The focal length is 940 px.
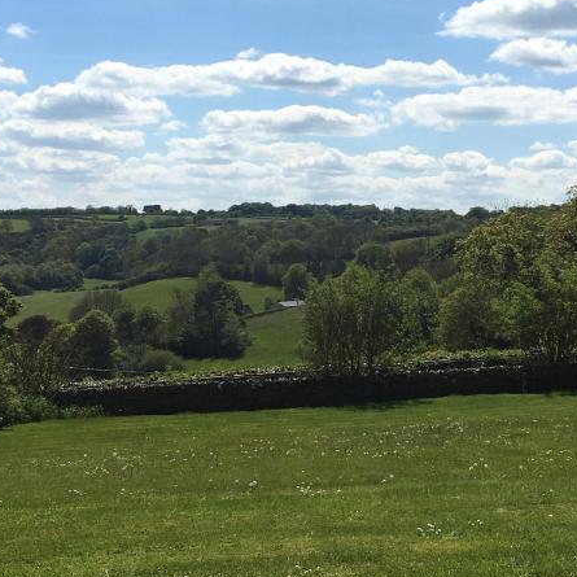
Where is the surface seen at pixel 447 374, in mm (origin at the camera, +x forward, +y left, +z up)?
(33399, -5648, -3001)

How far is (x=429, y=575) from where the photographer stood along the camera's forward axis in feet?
29.9

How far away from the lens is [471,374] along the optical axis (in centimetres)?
3351

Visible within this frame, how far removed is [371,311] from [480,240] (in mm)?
27601

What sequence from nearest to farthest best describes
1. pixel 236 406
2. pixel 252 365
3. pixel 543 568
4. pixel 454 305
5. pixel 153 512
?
pixel 543 568, pixel 153 512, pixel 236 406, pixel 454 305, pixel 252 365

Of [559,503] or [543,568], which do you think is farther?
[559,503]

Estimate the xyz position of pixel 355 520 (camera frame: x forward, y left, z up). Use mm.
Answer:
(11885, -845, -2856)

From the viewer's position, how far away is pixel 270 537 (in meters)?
11.2

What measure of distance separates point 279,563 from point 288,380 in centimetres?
2352

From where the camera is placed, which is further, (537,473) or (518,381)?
(518,381)

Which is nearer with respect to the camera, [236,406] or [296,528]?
[296,528]

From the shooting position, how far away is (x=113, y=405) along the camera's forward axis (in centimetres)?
3328

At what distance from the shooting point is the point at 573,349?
33888 mm

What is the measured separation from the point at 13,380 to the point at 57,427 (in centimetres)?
468

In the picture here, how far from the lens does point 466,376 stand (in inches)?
1318

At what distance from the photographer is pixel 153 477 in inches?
663

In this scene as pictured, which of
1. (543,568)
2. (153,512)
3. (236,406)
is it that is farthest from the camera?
(236,406)

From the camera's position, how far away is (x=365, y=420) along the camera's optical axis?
88.1 feet

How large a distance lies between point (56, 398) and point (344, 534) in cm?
2388

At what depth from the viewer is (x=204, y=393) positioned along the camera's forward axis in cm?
3277

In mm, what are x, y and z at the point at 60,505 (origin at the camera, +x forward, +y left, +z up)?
(14193, 3302, -3128)

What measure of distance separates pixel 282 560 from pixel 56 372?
2545 cm

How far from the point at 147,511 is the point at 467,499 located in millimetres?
4383
